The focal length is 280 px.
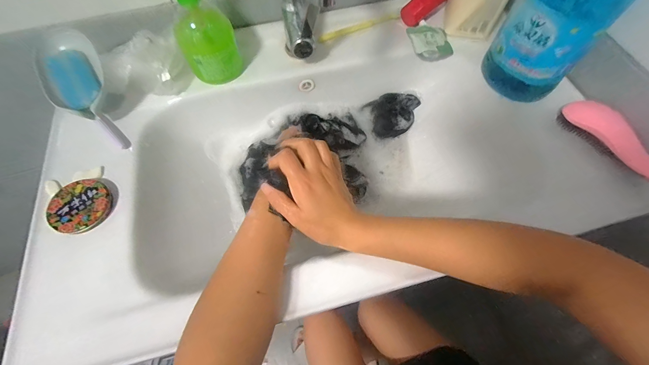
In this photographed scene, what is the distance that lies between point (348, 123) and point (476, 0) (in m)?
0.278

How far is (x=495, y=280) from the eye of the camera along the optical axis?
27.3 cm

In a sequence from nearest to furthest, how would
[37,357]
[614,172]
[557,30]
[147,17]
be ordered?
[37,357], [557,30], [614,172], [147,17]

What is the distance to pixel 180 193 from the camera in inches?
17.47

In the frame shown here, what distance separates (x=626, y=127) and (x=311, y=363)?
0.650 meters

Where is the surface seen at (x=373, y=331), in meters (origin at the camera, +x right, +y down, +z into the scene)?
(0.106, 0.327, 0.611)

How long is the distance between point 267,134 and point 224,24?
19.3 centimetres

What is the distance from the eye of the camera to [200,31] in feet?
1.306

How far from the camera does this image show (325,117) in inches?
20.85

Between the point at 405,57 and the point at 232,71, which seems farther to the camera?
the point at 405,57

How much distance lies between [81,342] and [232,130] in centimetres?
35.5

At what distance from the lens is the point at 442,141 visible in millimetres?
502

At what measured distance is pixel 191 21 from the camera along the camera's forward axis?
0.390 meters

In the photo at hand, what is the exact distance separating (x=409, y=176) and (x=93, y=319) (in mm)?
479

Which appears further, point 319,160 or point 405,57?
point 405,57

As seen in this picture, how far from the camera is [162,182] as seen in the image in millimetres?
427

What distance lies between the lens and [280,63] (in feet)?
1.610

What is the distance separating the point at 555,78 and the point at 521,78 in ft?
0.130

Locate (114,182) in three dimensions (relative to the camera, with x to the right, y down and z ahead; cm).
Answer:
(-29.8, 0.0, 39.6)

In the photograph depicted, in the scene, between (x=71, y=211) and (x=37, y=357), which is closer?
(x=37, y=357)

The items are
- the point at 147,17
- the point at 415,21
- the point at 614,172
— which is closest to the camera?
the point at 614,172

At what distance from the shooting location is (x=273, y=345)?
962mm

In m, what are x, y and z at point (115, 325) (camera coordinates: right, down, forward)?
(-0.236, 0.162, 0.316)
